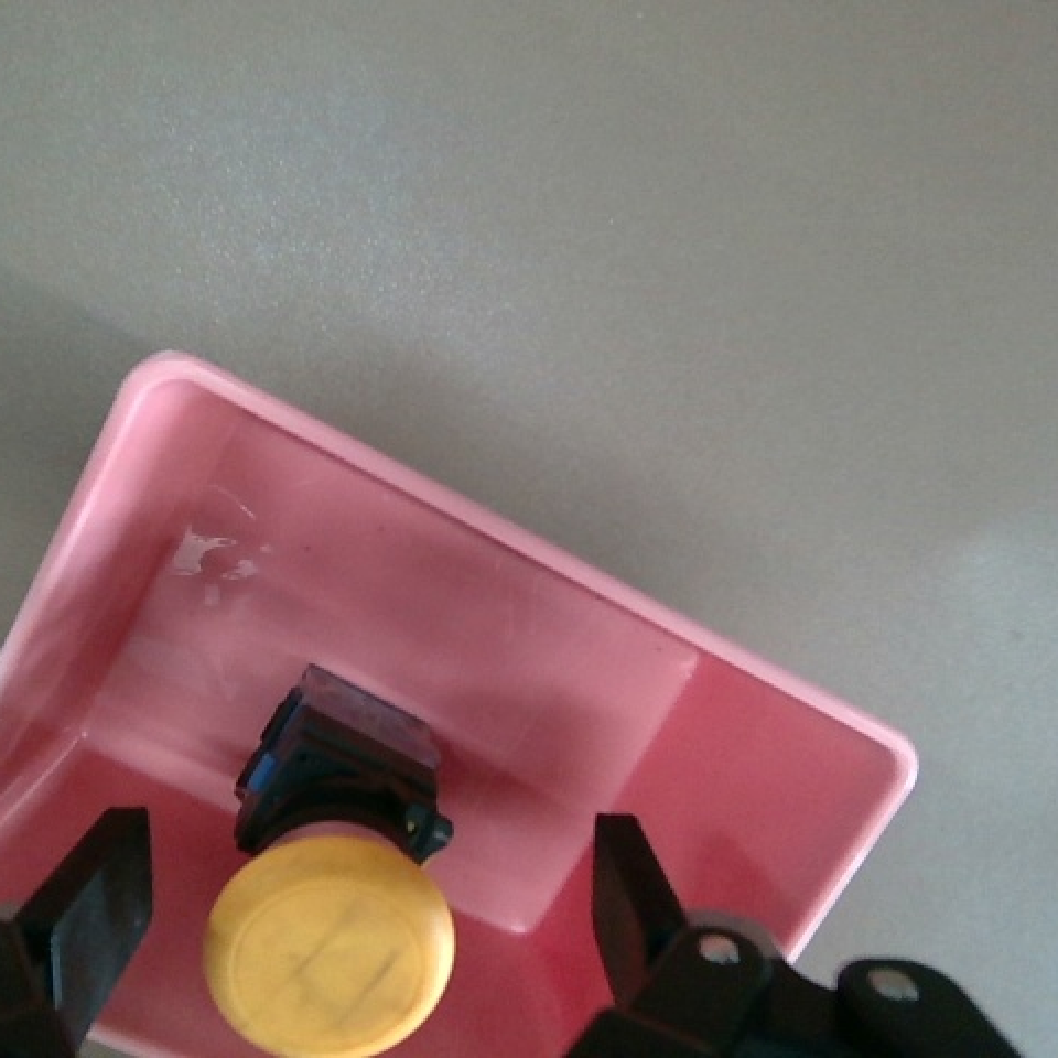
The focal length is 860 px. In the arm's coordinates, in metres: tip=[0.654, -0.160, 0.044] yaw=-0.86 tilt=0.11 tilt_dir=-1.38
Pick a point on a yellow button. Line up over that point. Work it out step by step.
Yellow button: pixel (329, 937)
Where the gripper would land: (379, 842)
Gap right in the image ≈ -0.009 m
Gap up in the image ≈ 0.005 m, ignoring height (the point only appears below the landing spot because of the viewpoint)
Image right, in the arm's axes = (cos(yaw), sin(yaw)) = (cos(-0.86), sin(-0.86)) = (0.652, -0.758)
Image up, in the arm's axes = (-sin(yaw), cos(yaw)) = (0.758, 0.652)
Move = gap right × image right + gap up × image up = -0.009 × (0.652, -0.758) + 0.005 × (0.758, 0.652) = (-0.002, 0.010) m
Goal = tip + move = (0.654, -0.160) + (-0.002, 0.010) = (0.652, -0.150) m
Distance to move = √((-0.002)² + 0.010²) = 0.010 m
Lined up before moving (within 0.02 m)? 0.010 < 0.02, so yes
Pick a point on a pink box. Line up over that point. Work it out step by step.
Pink box: pixel (241, 545)
Where the gripper would land: (379, 842)
Gap right in the image ≈ -0.029 m
Gap up in the image ≈ 0.051 m
Image right, in the arm's axes = (cos(yaw), sin(yaw)) = (cos(-0.86), sin(-0.86)) = (0.652, -0.758)
Image up, in the arm's axes = (-sin(yaw), cos(yaw)) = (0.758, 0.652)
Move = gap right × image right + gap up × image up = -0.029 × (0.652, -0.758) + 0.051 × (0.758, 0.652) = (0.020, 0.055) m
Goal = tip + move = (0.654, -0.160) + (0.020, 0.055) = (0.674, -0.105) m
Distance to move = √(0.020² + 0.055²) = 0.059 m
Lined up before moving (within 0.02 m)? 0.059 ≥ 0.02, so no
